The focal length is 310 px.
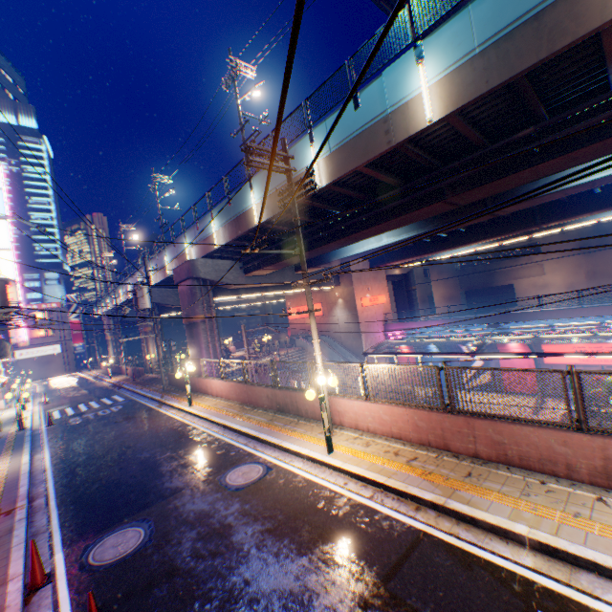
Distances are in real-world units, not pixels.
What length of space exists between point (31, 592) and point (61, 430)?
45.9 feet

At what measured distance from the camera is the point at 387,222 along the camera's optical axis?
49.4ft

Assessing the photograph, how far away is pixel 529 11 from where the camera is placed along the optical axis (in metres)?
7.54

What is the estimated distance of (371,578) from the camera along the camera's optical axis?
16.1 ft

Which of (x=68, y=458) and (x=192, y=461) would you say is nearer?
(x=192, y=461)

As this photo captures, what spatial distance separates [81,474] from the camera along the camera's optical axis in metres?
10.6

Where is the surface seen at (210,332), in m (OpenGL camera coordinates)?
(-7.25, -2.00, -23.31)

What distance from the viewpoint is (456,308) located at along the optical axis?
49.9 meters

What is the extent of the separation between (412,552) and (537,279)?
47554 millimetres

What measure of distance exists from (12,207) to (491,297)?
105 meters

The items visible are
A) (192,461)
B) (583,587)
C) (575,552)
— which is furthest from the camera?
(192,461)

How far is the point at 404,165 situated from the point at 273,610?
14055mm

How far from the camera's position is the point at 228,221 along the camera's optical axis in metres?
19.4

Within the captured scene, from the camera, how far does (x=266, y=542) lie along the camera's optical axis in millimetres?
6047

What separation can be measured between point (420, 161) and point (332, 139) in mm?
3612

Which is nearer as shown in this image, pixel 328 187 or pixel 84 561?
pixel 84 561

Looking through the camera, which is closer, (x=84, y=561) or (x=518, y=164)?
(x=84, y=561)

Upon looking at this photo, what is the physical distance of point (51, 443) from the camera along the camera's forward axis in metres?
14.9

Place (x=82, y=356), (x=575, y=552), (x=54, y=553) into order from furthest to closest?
(x=82, y=356) > (x=54, y=553) > (x=575, y=552)

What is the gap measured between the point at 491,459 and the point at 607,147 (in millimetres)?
10601

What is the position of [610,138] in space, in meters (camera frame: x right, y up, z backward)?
(9.11, 5.02, -9.15)

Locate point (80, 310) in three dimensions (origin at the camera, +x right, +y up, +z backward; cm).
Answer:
(-4326, -83, -5878)

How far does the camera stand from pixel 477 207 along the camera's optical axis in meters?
16.8
